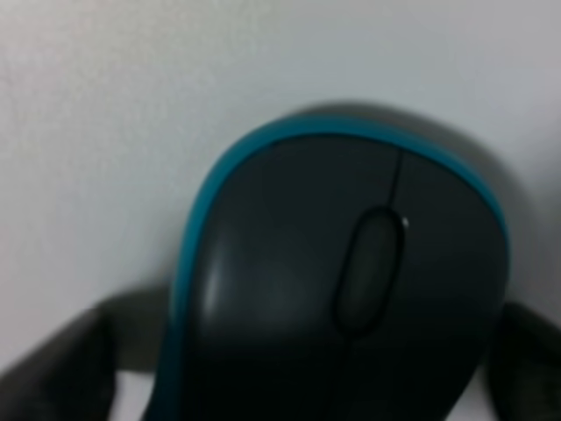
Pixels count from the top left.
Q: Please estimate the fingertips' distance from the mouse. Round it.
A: 0.03 m
